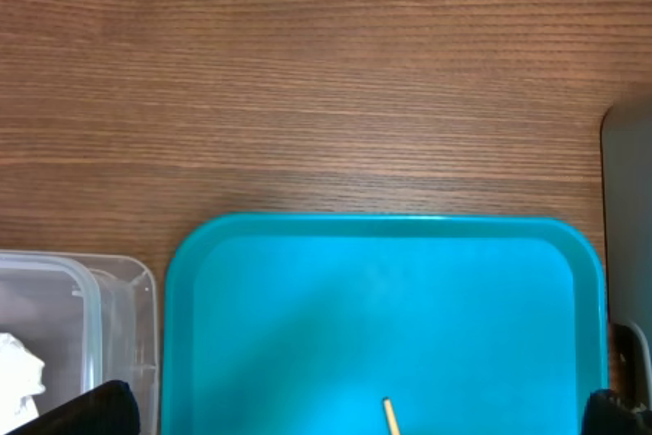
Measured left/right from the fingertips, the thin wooden chopstick at pixel [386, 401] sits eighteen millimetres to the right.
The thin wooden chopstick at pixel [386, 401] lies ahead of the gripper tips, along the gripper axis, by one hundred sixty-seven millimetres.
